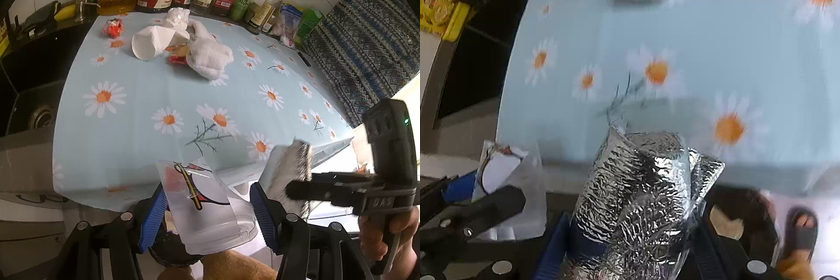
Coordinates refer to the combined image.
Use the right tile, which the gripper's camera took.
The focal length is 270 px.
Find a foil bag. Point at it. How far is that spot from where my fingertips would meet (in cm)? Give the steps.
Where the fingertips would meet: pixel (630, 224), depth ≈ 12.9 cm
Foil bag: pixel (639, 218), depth ≈ 9.5 cm
Ahead = object depth - fingertip depth = 9.5 - 12.9 = -3.4 cm
Right of the fingertips ≈ 0.3 cm
Down from the fingertips ≈ -1.2 cm
Distance = √(ahead² + right² + down²) = √((-3.4)² + 0.3² + (-1.2)²) = 3.6 cm
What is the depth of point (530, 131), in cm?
28.9
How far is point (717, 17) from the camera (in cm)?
18.4
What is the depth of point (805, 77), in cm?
14.1
